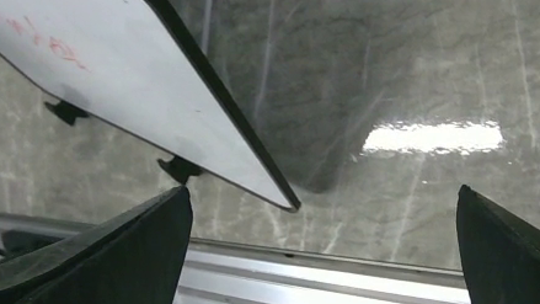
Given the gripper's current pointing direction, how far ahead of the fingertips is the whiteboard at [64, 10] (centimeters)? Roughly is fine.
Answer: Estimated 10 cm.
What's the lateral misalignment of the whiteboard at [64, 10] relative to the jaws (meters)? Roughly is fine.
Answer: 0.12 m to the left.
